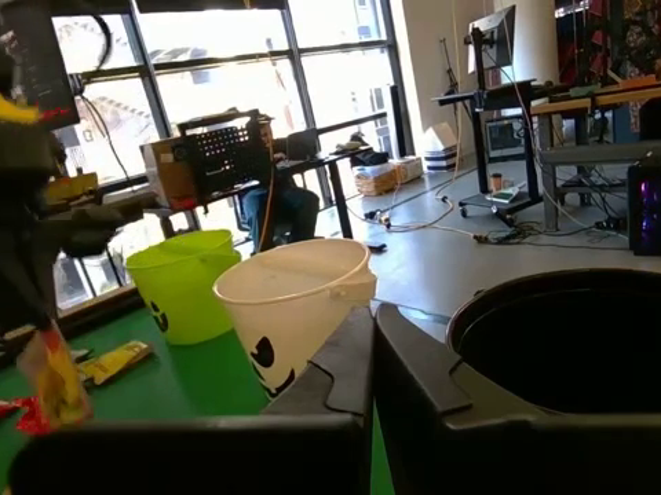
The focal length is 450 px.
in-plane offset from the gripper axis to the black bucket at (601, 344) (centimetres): 16 right, 10 down
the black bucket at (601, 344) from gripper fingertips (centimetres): 23
